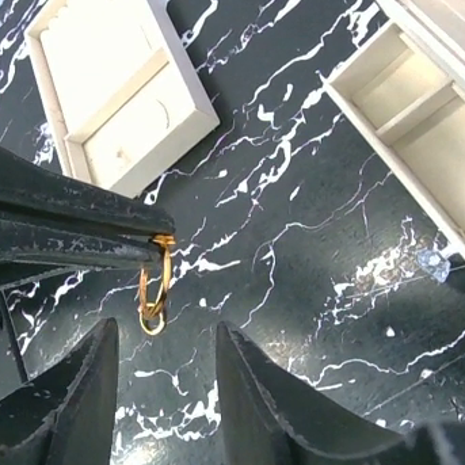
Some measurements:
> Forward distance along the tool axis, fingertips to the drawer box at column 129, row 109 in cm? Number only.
29.6
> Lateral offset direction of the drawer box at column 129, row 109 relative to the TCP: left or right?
left
